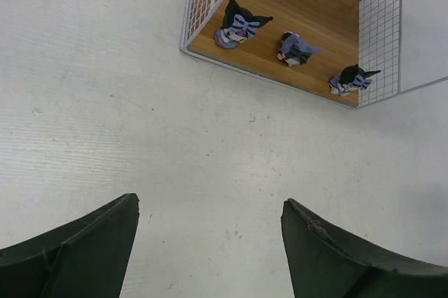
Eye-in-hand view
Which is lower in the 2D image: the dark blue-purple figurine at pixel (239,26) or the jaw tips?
The jaw tips.
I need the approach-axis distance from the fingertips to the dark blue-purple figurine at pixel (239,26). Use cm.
23.7 centimeters.
